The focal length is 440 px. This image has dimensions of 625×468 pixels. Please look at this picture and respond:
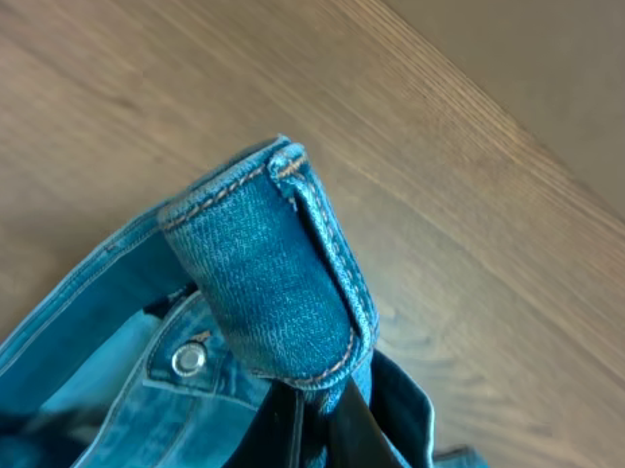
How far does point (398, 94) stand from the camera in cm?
41.6

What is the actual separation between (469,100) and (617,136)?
0.14m

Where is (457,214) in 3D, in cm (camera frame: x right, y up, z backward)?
(13.5, 1.8, -40.7)

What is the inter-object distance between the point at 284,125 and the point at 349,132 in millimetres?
60

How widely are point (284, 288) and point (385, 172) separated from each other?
12.70 inches

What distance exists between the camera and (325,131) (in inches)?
14.92

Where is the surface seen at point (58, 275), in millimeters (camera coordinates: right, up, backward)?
(-165, -27, -285)

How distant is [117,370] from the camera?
272 millimetres

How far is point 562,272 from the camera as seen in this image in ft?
1.43

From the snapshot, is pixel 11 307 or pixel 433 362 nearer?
pixel 11 307

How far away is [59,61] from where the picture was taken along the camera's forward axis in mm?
317

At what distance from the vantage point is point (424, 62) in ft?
1.43

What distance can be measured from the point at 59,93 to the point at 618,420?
56.4cm

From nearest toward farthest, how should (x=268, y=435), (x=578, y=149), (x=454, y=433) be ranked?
(x=268, y=435) → (x=454, y=433) → (x=578, y=149)

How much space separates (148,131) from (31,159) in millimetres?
79

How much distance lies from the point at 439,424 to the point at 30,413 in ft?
0.96

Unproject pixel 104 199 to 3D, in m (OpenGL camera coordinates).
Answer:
(-0.145, 0.024, -0.306)

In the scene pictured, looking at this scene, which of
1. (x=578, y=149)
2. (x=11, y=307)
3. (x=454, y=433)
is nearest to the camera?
(x=11, y=307)

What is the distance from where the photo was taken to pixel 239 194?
79 millimetres

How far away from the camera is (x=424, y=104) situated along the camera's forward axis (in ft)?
1.39

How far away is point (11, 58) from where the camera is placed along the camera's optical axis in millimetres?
306

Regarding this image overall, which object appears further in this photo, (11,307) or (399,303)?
(399,303)

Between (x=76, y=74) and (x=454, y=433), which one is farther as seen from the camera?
(x=454, y=433)
